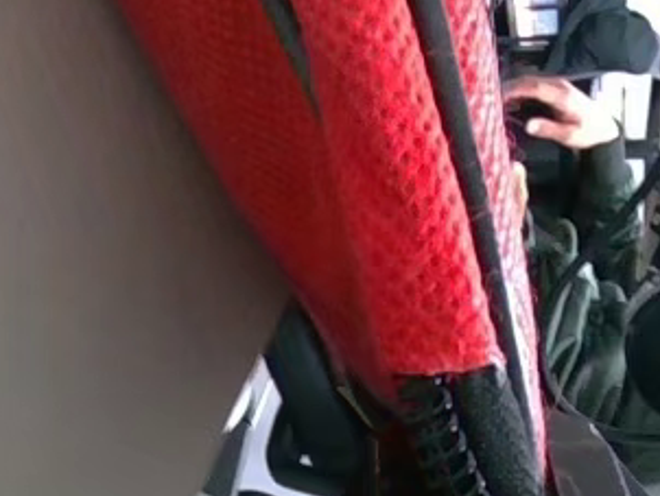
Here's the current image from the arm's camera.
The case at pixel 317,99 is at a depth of 2.4 in.
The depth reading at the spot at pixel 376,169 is 2.3 in.
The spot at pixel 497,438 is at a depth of 2.5 in.
